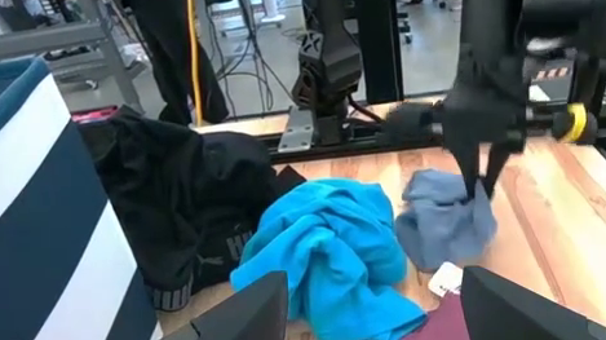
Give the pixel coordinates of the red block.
No red block in view, so I can't say.
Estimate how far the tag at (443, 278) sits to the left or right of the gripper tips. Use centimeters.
It's 8.8 cm right.
